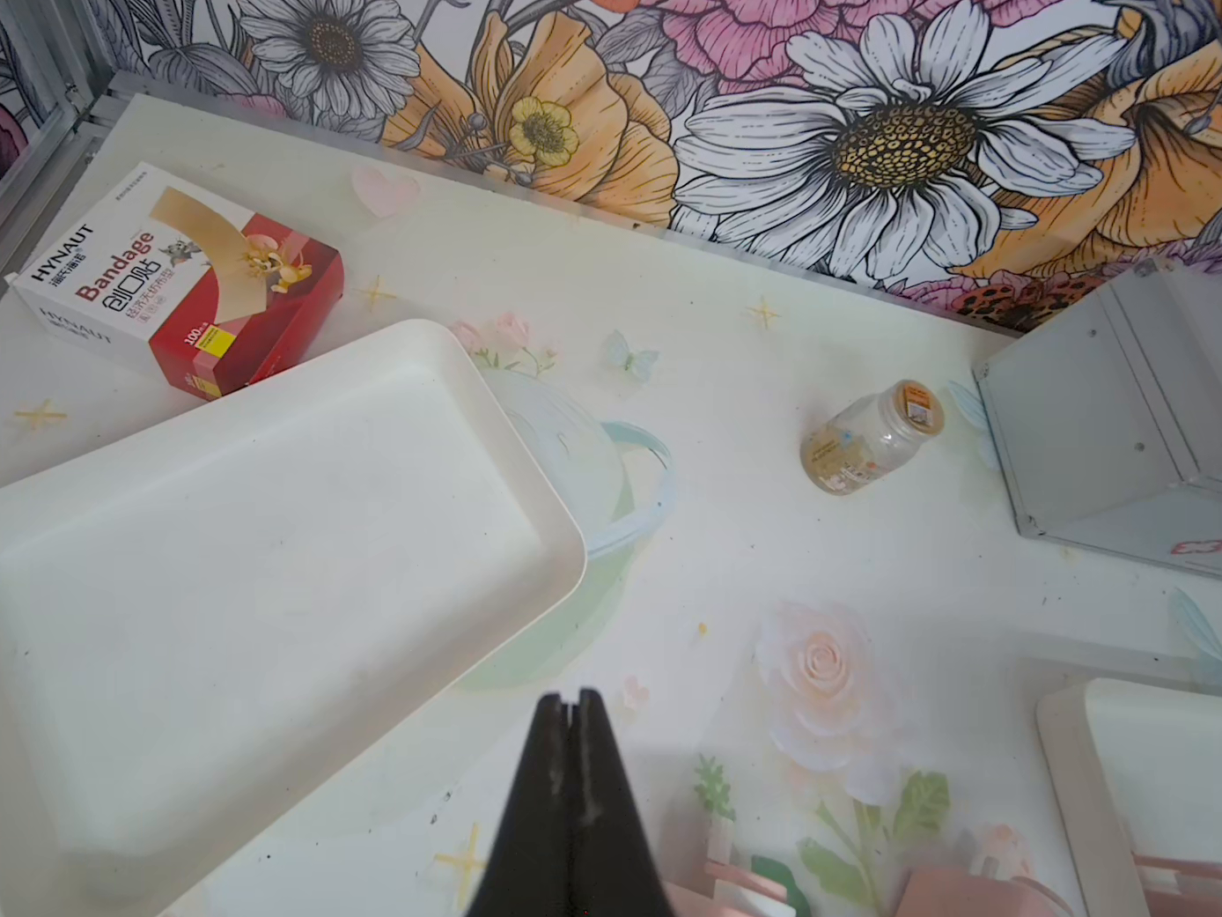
Measured end to end, the jar is approximately 10.2 cm.
A straight line from the smooth white tray at (x=1183, y=775) to the jar at (x=872, y=438) would be 33.5 cm long.
